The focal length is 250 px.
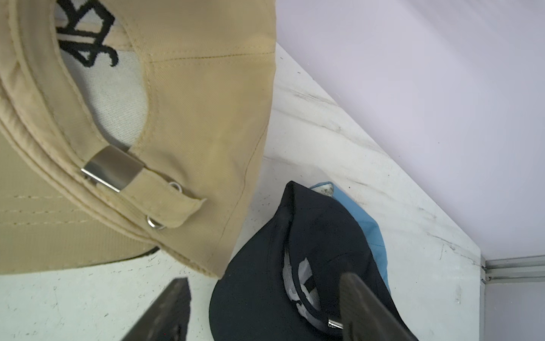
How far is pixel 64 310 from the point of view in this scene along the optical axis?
23.5 cm

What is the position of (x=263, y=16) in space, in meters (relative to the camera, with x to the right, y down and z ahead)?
(-0.007, -0.110, 0.184)

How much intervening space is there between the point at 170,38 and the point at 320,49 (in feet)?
1.305

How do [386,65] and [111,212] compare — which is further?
[386,65]

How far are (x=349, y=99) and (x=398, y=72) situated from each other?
0.346ft

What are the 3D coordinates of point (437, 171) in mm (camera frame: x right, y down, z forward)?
(335, 0, 532)

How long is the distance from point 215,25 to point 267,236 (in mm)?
205

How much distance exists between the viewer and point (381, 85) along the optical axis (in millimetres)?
477

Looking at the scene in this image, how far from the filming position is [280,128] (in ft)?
1.404

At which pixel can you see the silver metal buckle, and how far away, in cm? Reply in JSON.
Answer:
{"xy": [112, 168], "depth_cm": 11.8}

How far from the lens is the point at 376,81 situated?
1.563 feet

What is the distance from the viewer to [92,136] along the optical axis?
0.120 metres

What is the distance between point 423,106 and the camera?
0.463 meters

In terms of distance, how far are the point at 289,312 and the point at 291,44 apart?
1.467 ft

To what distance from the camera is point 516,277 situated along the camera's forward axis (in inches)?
22.28

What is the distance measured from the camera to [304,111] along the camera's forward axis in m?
0.471

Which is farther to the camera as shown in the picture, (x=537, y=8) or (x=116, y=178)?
(x=537, y=8)
